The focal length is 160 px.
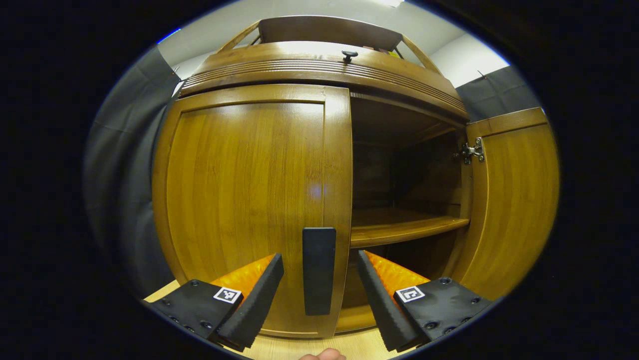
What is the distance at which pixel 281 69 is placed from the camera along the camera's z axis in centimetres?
16.8

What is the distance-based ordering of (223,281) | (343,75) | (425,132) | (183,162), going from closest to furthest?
(223,281)
(183,162)
(343,75)
(425,132)

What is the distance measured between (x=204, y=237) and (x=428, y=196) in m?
0.47

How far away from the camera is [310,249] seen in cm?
12.4

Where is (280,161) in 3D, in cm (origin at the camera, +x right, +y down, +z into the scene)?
(-3.8, -2.4, 16.0)

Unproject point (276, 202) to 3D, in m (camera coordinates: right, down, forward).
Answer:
(-0.043, 0.023, 0.158)

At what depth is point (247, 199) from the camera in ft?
0.51

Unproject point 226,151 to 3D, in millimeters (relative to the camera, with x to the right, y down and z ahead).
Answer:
(-100, -39, 152)

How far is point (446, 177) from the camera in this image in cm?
28.1

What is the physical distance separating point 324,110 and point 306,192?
107 mm

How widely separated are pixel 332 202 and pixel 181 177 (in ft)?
0.61

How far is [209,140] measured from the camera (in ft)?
0.49

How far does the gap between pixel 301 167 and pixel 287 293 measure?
0.576ft

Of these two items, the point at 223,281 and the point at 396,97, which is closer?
the point at 223,281

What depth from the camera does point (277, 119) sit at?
0.526 feet

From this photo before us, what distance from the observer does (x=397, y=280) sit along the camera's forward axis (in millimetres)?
82

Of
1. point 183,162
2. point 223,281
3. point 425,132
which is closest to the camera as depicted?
point 223,281

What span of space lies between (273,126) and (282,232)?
0.13 m

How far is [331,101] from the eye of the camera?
0.17 m

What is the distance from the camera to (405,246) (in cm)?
42.3

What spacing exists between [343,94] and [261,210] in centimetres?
18.2

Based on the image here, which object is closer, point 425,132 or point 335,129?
point 335,129

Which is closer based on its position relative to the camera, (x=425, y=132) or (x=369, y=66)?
(x=369, y=66)
